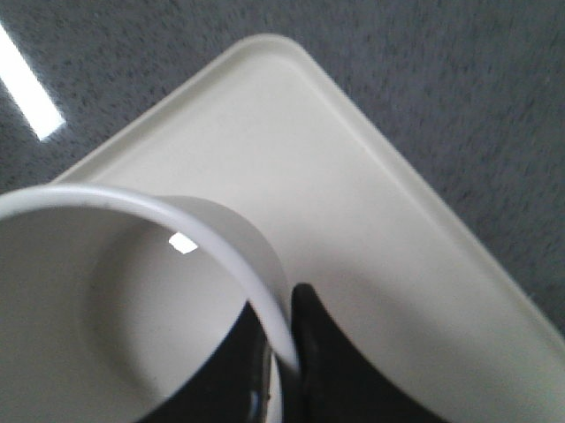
The depth of the spot at pixel <114, 195> is 3.5 inches.
Of the spot at pixel <341, 117> and the spot at pixel <52, 367>, the camera is farther from the spot at pixel <341, 117>.
Of the spot at pixel <64, 408> and the spot at pixel <184, 124>, the one nearer the lens is the spot at pixel <64, 408>.
The estimated distance from the spot at pixel <341, 117> to the spot at pixel <114, 195> is 8.3 inches.
The spot at pixel <232, 56> appears at a camera distance of 11.4 inches.
